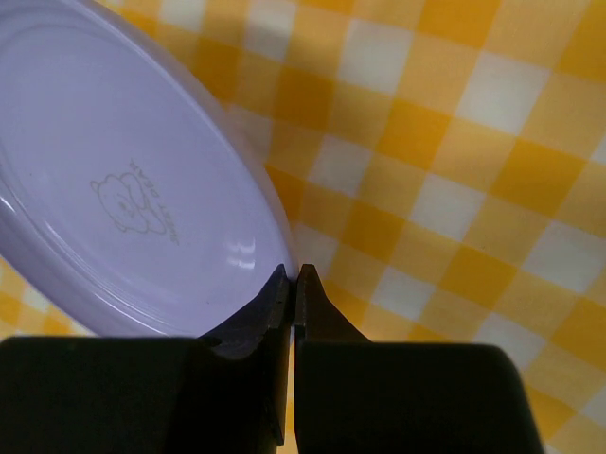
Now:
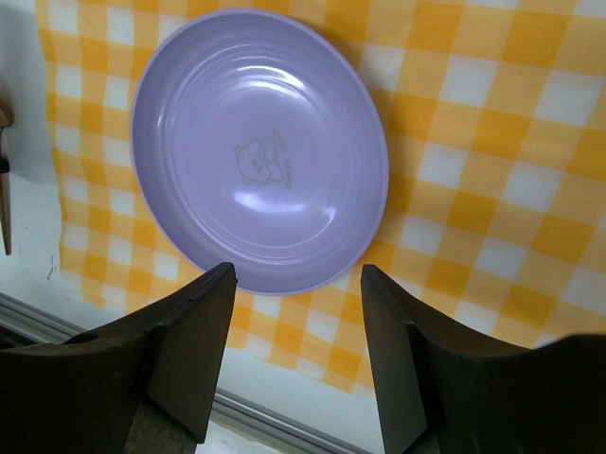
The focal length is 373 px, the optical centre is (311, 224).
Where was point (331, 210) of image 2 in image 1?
hidden
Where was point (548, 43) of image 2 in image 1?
[552, 187]
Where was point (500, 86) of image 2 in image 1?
[485, 223]
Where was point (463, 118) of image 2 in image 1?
[434, 248]
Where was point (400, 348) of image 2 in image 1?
on the gripper
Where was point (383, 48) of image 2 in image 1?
[345, 145]
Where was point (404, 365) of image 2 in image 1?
on the gripper
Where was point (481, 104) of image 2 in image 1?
[458, 238]
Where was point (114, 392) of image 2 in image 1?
on the gripper
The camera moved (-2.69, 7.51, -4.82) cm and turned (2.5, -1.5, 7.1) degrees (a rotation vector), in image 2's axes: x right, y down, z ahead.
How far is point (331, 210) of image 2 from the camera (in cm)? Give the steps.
Same point in image 1: hidden, so can't triangulate
Depth ≈ 26.8 cm
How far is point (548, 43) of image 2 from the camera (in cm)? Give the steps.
Same point in image 1: (552, 187)
Lens distortion: small
With the camera's turn undone = (552, 187) rotated by (-2.5, 1.5, -7.1) degrees = (559, 172)
Disparity in y = 172 - 43 = 129 px
Pixels from centre = 172 - 224 = -52 px
Depth = (focal length · move down - pixels from centre · move ahead) / disparity = (373 · 7.51 - (-52) · (-4.82)) / 129 = (2801.23 - 250.64) / 129 = 2550.59 / 129 = 19.8 cm
